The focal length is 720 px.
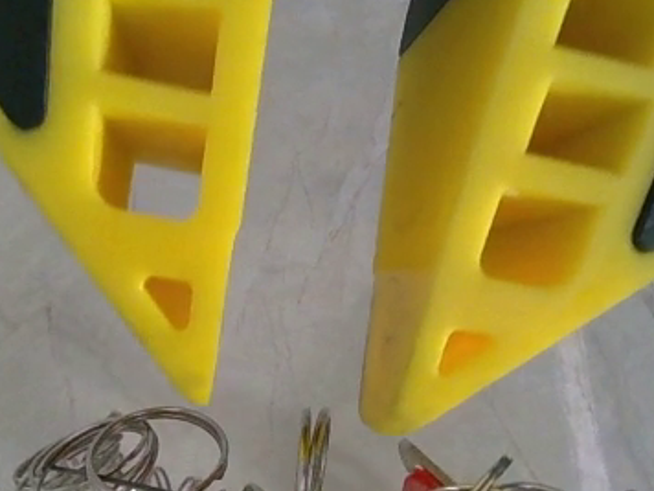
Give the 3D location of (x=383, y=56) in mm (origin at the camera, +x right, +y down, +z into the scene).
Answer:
(29, -100, 394)

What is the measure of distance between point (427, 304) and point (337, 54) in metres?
0.34

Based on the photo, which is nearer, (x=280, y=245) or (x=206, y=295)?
(x=206, y=295)

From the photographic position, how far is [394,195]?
104 mm

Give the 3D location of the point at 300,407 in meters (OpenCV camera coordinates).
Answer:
(-0.012, 0.071, 0.311)

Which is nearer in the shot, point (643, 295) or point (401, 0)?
point (643, 295)

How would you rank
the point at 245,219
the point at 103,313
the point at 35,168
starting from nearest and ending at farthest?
the point at 35,168 → the point at 103,313 → the point at 245,219

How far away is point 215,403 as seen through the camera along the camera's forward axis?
31.1 centimetres

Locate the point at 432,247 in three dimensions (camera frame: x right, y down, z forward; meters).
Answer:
(0.011, 0.000, 0.080)

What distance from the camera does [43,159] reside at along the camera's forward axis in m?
0.07

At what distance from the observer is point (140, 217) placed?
71mm

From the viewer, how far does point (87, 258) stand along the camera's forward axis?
7.2 cm

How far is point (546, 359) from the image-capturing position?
322 mm

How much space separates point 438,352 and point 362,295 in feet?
0.84

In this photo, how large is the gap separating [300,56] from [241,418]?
197 millimetres

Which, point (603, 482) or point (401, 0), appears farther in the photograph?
point (401, 0)

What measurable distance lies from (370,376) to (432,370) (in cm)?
1.6

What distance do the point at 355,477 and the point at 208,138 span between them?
0.25 m

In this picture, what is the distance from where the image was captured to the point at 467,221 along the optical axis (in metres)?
0.07

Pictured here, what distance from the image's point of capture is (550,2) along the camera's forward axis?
7.0 cm

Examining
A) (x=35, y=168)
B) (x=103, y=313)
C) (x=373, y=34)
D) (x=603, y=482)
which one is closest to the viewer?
(x=35, y=168)

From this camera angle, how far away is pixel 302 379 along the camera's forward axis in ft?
1.04

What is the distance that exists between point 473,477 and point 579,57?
0.26m
